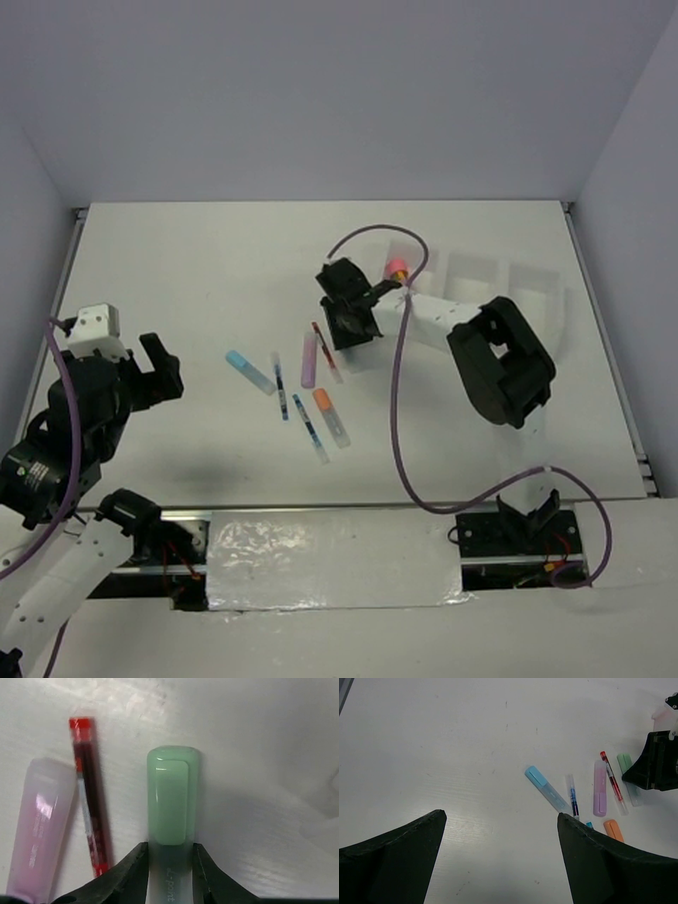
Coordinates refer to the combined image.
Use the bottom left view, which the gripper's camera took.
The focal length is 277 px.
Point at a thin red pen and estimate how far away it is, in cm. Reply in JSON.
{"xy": [88, 797], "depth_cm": 13.7}
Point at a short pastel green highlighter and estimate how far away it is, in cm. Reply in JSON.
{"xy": [170, 803], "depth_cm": 12.9}
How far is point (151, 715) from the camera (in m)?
0.13
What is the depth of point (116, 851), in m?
0.15
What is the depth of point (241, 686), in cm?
12.3
